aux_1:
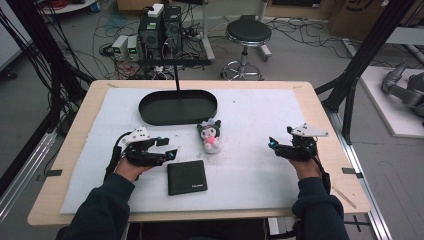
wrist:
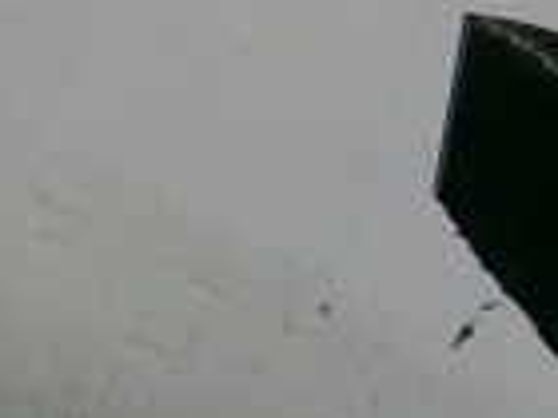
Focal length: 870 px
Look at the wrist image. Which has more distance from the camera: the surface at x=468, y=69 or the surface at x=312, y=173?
The surface at x=312, y=173.
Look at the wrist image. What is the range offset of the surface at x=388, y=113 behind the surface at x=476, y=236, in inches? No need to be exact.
5 inches.
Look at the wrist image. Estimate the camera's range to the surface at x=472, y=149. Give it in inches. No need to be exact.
4 inches.
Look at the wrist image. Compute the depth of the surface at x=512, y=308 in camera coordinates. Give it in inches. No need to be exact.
8 inches.
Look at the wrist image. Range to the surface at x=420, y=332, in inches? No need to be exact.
8 inches.
